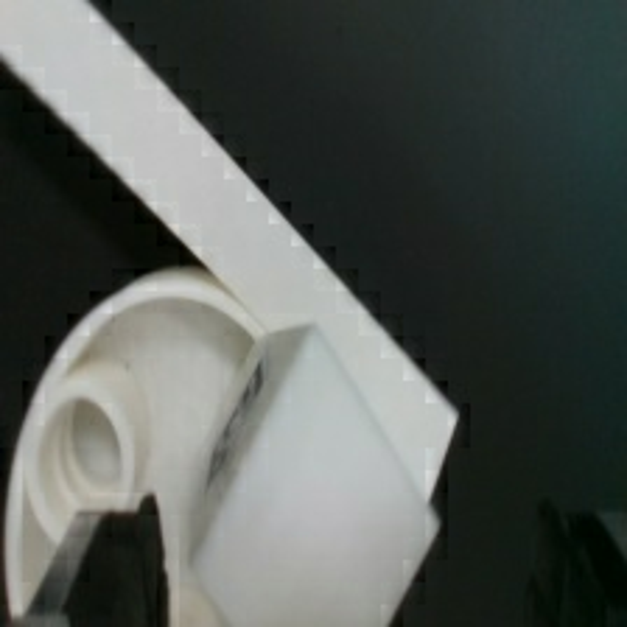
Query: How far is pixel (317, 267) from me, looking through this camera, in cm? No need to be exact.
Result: 14 cm
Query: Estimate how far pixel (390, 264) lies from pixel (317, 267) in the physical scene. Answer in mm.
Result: 44 mm
